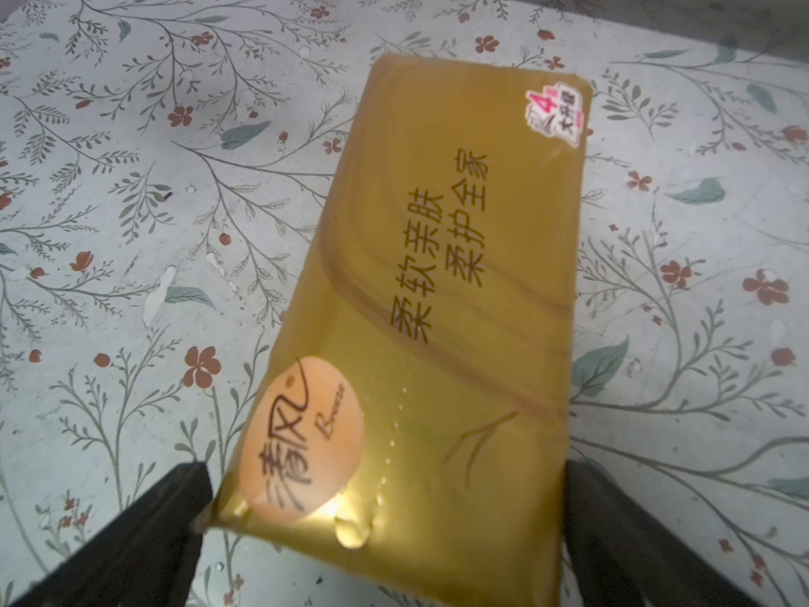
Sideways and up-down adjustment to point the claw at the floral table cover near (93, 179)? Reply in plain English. 18.3 cm to the left and 3.1 cm up in the end effector's frame.
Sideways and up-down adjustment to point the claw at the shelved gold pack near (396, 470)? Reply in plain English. 0.3 cm to the right and 1.4 cm up in the end effector's frame.
